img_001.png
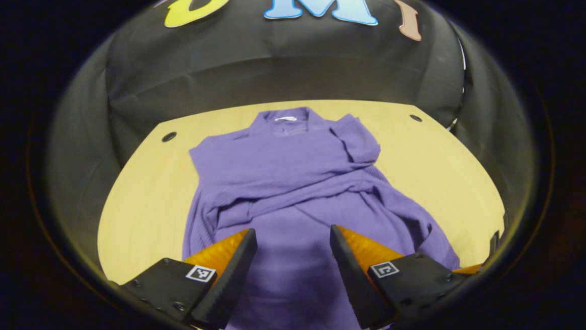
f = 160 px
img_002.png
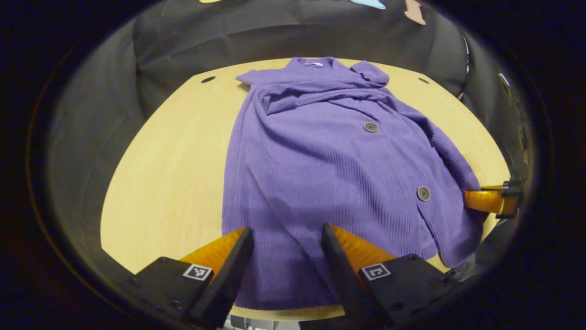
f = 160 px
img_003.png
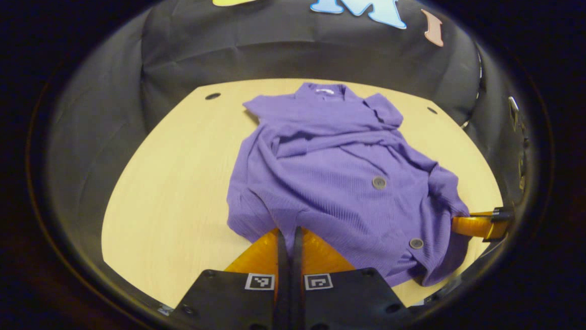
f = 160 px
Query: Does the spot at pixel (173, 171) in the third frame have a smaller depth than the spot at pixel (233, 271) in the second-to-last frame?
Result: no
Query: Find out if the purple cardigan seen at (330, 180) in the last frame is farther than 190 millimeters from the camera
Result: yes
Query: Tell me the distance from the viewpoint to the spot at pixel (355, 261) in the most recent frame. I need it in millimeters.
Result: approx. 146 millimeters
